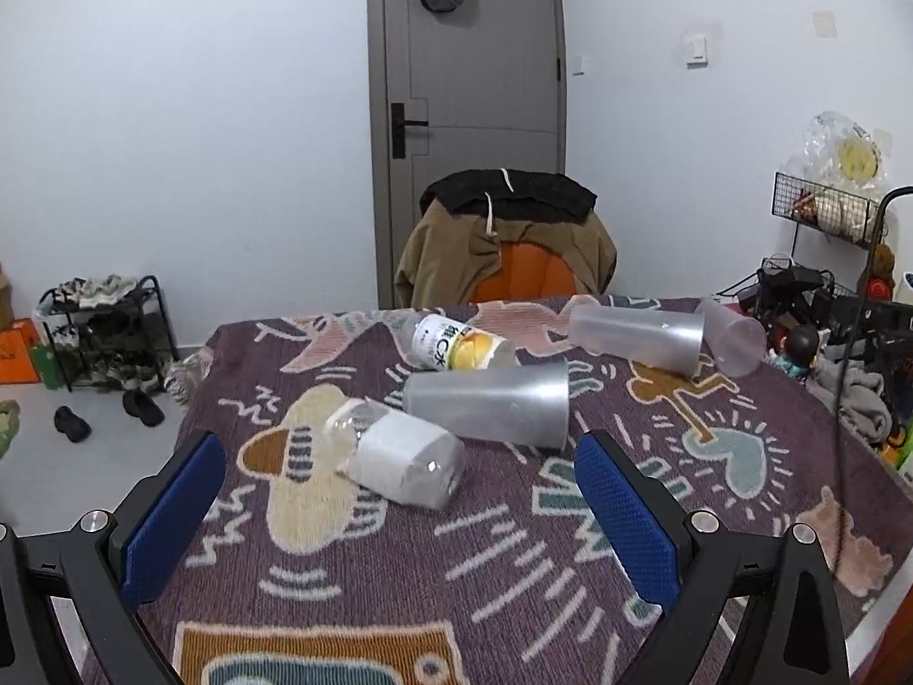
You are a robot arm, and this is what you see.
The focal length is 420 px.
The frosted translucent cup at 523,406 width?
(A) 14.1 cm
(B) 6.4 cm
(B) 6.4 cm
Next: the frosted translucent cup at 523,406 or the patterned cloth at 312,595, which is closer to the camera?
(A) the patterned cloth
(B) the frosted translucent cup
(A) the patterned cloth
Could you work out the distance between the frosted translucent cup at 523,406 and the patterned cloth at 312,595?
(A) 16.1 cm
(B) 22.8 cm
(B) 22.8 cm
